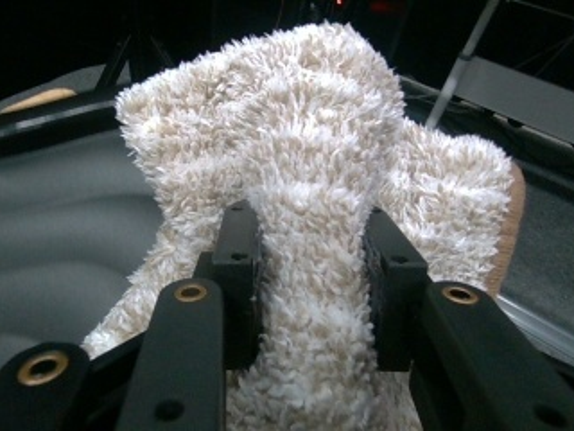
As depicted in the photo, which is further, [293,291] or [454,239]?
[454,239]

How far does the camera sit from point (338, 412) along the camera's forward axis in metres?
0.077

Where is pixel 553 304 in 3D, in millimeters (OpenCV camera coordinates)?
(774, 259, 1181)

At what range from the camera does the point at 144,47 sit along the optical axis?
1.305 meters

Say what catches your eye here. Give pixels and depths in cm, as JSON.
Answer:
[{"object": "fluffy cream cloth", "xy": [314, 180], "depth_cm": 9.5}]

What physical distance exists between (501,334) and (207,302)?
48 millimetres

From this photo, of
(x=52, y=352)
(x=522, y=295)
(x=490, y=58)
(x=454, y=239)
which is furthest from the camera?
(x=490, y=58)

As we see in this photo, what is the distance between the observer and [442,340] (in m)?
0.064

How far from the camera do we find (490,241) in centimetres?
11.0

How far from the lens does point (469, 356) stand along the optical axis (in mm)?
58

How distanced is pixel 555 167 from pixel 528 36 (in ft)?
1.851

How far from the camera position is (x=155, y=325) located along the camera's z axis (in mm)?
62

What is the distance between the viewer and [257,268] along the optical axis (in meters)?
0.082

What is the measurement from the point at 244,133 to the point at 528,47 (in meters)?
1.666

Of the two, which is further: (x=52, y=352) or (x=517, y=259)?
(x=517, y=259)

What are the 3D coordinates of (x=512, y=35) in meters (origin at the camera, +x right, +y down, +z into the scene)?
(0.787, -0.634, 1.411)

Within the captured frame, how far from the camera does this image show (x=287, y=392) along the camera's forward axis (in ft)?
0.255

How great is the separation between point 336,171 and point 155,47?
1.424m
